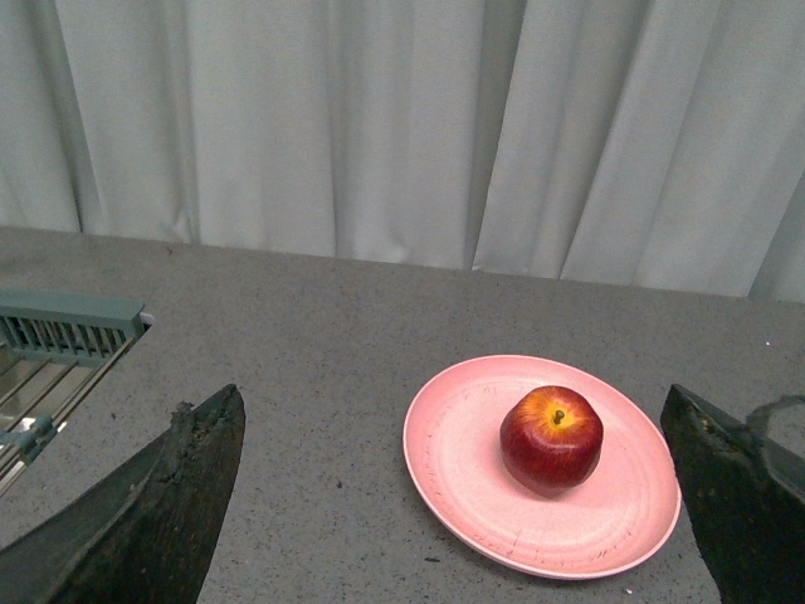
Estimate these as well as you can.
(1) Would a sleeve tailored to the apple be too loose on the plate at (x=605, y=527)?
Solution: no
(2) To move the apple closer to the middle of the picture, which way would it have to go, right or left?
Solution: left
